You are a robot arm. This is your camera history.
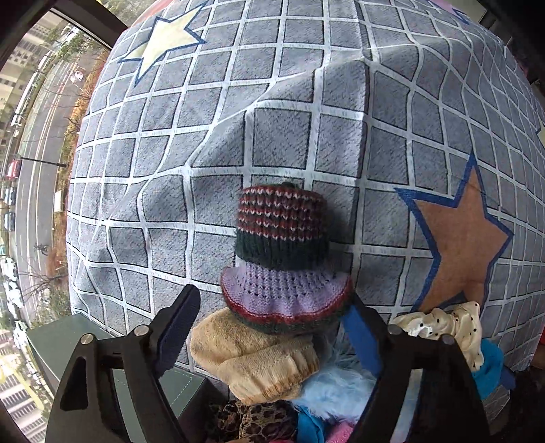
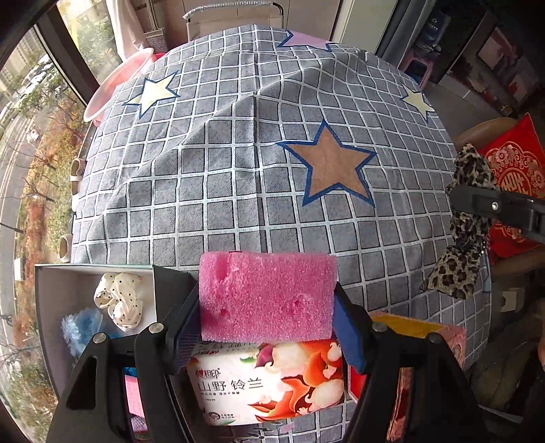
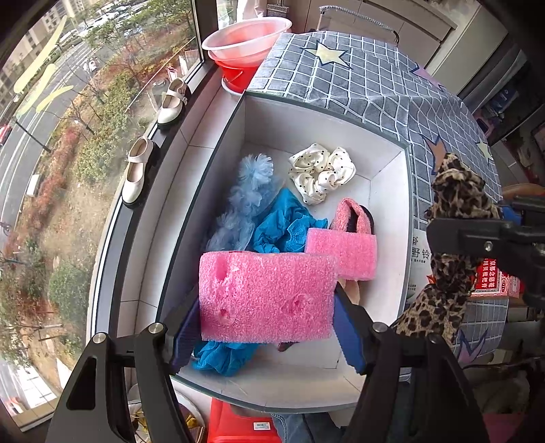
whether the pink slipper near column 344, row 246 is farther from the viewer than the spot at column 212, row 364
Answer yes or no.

Yes.

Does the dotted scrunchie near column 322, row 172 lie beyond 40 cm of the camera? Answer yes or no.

No.

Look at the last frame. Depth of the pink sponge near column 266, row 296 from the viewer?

9.7 cm.

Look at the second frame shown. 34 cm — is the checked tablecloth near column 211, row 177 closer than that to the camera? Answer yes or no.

Yes.

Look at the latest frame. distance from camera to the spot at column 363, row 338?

6.7 cm.

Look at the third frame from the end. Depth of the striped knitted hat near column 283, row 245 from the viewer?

9.1 cm.

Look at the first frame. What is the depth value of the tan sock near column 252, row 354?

10.4 cm.

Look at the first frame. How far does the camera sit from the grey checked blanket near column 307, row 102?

10.3 cm.

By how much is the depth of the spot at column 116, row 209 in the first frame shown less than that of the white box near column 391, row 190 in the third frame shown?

8.1 cm.

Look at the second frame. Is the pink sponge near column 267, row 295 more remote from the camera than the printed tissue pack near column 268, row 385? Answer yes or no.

No.

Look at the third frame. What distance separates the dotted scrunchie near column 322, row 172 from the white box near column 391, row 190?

9.1 cm.

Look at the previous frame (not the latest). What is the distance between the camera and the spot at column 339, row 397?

15.6 cm.

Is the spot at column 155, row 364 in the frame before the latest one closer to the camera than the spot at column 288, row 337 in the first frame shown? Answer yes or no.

Yes.

